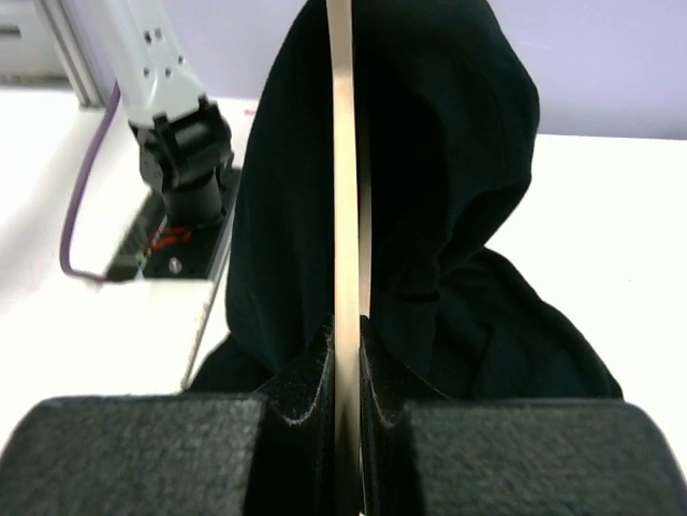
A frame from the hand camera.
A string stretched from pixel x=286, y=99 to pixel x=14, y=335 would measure 408 millimetres.
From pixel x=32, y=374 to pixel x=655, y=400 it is 563 millimetres.
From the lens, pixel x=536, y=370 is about 370 millimetres away.
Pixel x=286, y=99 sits 156 millimetres from the camera.
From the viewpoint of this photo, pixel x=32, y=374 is 374 millimetres away.
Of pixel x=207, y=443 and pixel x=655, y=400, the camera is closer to pixel x=207, y=443.
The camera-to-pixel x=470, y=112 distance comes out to 162 millimetres.
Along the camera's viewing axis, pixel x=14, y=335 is 400 millimetres out.
